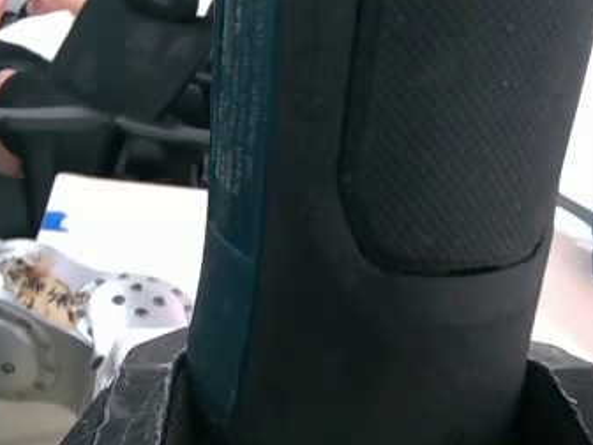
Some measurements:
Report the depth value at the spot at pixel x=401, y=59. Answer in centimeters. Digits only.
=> 5.8
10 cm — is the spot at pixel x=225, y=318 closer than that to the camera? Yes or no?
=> Yes.
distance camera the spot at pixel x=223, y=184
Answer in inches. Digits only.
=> 2.7
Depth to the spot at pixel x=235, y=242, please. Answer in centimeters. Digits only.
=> 6.7
